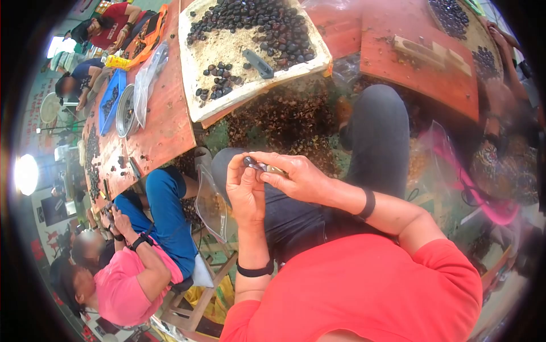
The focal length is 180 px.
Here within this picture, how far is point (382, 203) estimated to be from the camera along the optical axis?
11.34 inches

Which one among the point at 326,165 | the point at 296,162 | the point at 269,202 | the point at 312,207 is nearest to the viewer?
the point at 296,162

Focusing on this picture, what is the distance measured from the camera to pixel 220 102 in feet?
1.445

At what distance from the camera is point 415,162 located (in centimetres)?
60.9

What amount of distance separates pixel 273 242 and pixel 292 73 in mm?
442

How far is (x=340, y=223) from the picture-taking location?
0.366 metres

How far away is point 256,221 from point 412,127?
867 millimetres

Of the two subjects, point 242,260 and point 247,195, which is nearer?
point 247,195

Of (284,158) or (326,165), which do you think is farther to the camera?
(326,165)

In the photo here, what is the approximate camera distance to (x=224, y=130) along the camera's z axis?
900 mm

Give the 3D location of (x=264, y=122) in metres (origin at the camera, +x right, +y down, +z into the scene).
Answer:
(-0.100, -0.250, 0.846)

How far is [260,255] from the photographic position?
34.1 centimetres

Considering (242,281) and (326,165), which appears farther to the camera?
(326,165)

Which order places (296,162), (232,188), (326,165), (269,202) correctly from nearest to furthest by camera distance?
(296,162) → (232,188) → (269,202) → (326,165)

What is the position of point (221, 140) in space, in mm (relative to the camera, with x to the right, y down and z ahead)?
(-353, -179, 918)

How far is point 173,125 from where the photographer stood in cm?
49.3

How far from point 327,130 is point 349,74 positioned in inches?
11.31

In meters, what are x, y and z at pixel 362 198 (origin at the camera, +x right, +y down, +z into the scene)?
(0.138, 0.045, 0.288)

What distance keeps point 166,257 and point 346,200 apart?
69.3 cm

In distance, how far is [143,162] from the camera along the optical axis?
547 millimetres

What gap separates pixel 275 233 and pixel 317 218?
0.114 meters

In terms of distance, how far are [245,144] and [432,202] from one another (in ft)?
3.672

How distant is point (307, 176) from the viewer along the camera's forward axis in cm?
27.4
